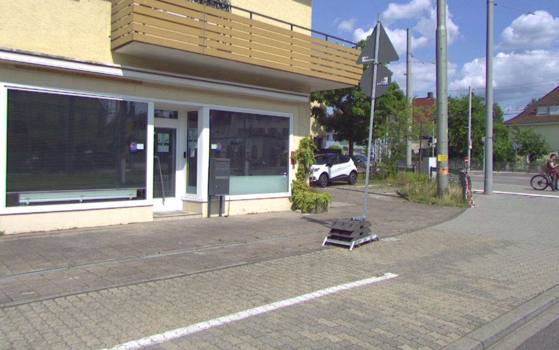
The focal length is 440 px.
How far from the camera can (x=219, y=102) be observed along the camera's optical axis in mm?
10590

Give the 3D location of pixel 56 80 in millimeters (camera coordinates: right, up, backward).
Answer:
(-4158, 1675, -7942)

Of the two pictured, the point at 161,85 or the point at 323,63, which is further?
the point at 323,63

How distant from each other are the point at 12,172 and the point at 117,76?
8.70ft

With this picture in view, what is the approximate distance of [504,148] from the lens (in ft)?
188

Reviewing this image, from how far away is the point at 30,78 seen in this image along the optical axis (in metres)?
7.64

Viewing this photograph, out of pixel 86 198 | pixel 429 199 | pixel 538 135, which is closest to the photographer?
pixel 86 198

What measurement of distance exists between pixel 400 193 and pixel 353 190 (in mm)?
2308

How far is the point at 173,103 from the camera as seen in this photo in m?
9.96

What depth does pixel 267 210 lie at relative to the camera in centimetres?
1180

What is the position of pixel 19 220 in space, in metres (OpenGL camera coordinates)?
(-4.62, -0.78, -7.63)

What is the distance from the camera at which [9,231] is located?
24.6 feet

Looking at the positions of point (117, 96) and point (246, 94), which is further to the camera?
point (246, 94)

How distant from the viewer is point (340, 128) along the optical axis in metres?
27.5

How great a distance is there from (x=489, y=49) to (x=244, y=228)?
14.4 m

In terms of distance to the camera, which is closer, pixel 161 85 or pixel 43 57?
pixel 43 57

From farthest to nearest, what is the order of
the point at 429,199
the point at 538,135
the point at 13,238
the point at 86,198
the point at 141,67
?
1. the point at 538,135
2. the point at 429,199
3. the point at 141,67
4. the point at 86,198
5. the point at 13,238

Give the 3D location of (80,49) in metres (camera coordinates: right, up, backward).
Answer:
(-3.84, 2.33, -8.24)

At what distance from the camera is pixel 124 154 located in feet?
29.5

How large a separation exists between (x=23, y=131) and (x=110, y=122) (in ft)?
5.35

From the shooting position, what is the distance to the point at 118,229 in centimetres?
839

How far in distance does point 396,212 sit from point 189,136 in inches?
239

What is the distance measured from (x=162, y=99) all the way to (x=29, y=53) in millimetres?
2801
